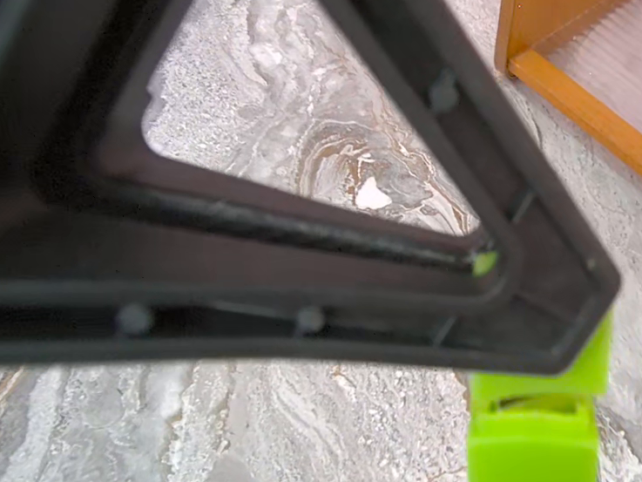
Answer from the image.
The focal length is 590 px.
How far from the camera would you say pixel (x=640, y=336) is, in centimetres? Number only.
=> 27.5
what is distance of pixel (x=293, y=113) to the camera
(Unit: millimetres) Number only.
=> 383
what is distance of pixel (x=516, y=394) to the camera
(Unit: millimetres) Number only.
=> 81
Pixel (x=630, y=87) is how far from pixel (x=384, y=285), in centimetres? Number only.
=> 36.6
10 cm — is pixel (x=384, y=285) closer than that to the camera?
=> yes
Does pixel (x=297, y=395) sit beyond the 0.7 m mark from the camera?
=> no
